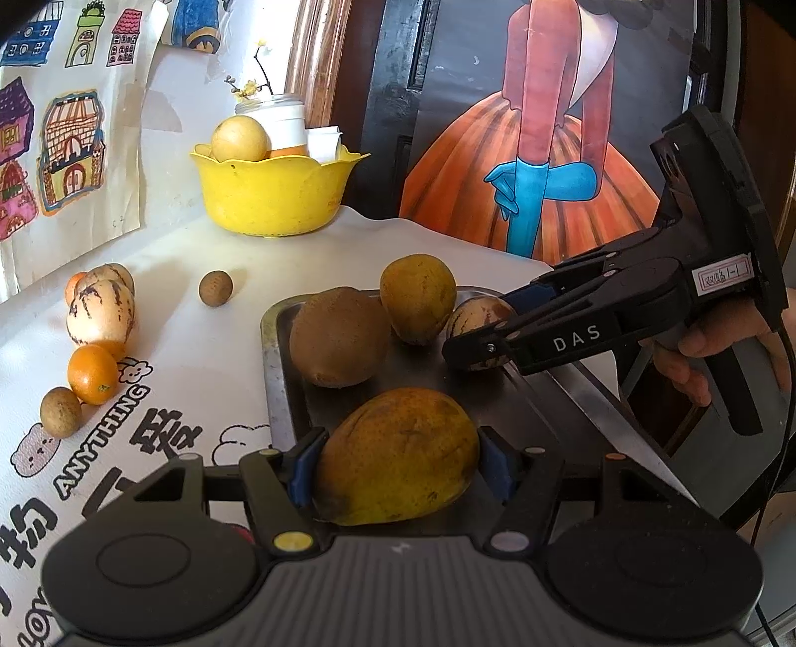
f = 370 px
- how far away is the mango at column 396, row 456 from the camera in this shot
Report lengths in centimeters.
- 11.4 cm
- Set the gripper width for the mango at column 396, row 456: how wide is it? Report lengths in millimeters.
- 57 mm
